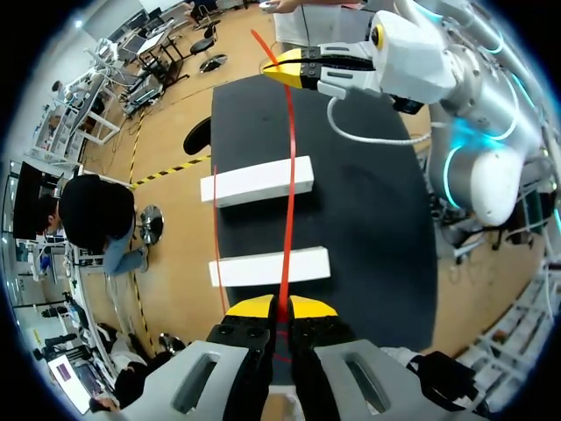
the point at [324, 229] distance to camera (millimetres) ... 506
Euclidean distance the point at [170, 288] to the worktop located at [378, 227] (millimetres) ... 1642
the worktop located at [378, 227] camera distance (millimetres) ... 490
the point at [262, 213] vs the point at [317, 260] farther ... point at [262, 213]
